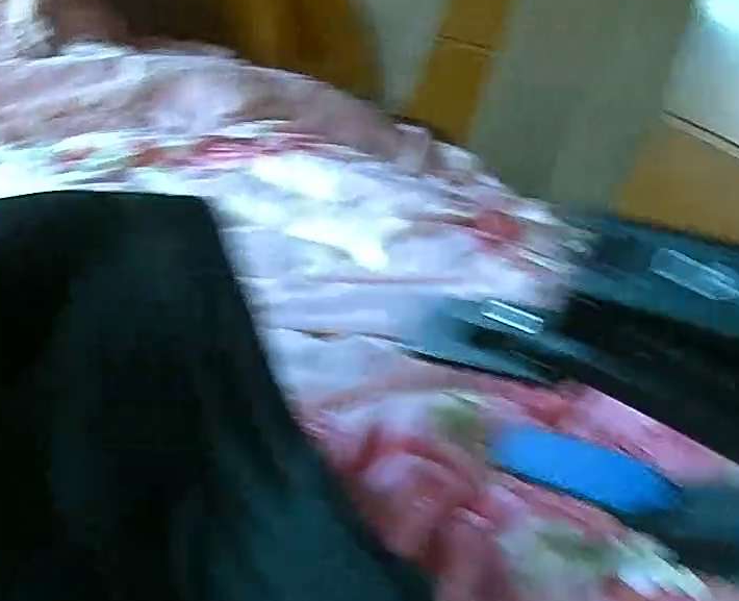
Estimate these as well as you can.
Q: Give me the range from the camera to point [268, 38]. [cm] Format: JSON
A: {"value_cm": 190.3}
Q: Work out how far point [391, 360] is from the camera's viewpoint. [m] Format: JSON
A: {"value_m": 0.334}
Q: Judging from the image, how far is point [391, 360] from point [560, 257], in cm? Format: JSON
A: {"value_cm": 26.8}
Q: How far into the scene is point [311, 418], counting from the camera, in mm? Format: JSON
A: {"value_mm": 278}
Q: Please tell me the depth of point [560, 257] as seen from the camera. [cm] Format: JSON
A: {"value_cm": 54.2}
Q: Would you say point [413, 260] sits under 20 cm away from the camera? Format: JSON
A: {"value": false}
